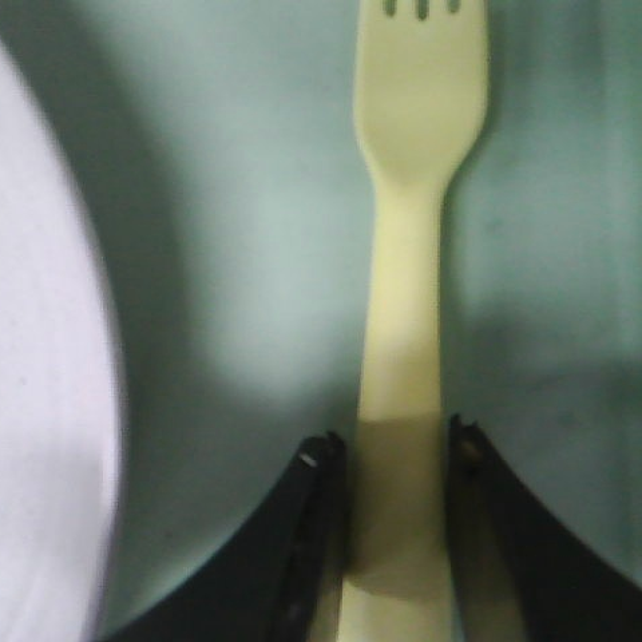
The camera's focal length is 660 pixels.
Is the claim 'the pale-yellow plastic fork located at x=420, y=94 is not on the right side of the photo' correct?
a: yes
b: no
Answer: b
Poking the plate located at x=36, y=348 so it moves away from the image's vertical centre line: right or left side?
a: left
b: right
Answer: b
